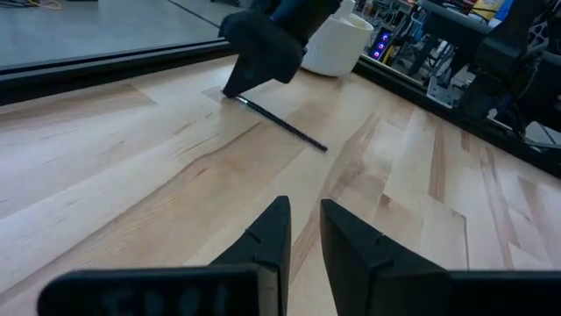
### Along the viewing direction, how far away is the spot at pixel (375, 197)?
0.268 metres.

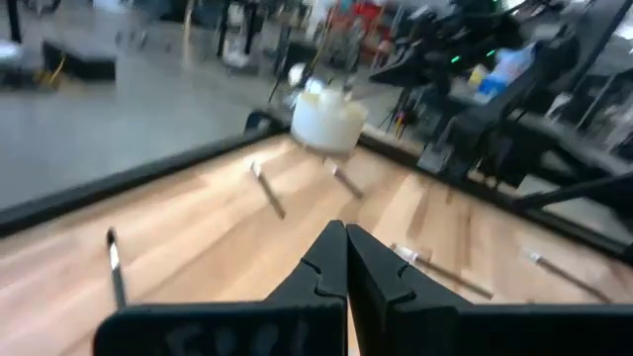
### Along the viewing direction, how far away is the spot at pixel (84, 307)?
0.232 metres.

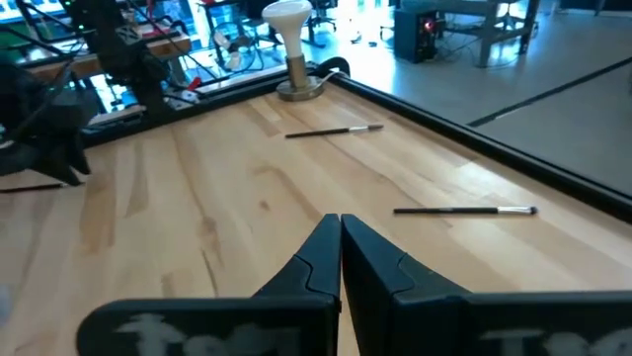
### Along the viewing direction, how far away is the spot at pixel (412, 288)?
0.061 metres.

